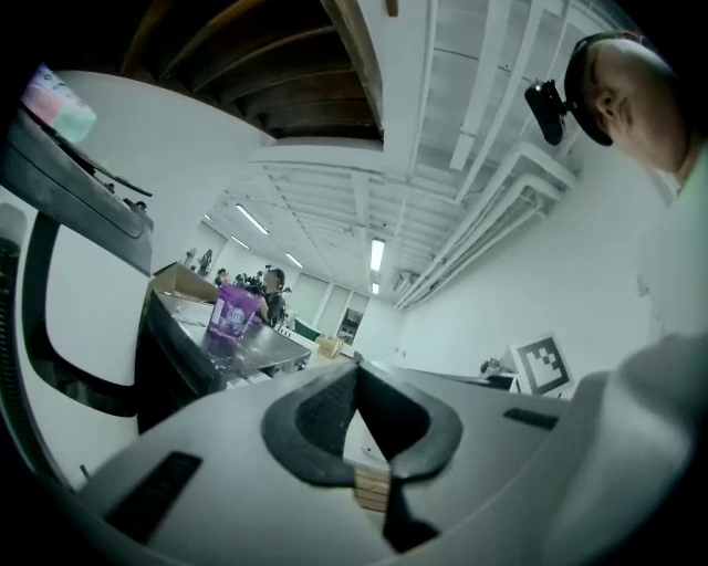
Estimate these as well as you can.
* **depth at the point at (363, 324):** 15.1 ft
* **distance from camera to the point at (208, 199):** 3.8 ft
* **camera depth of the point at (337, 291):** 16.5 ft
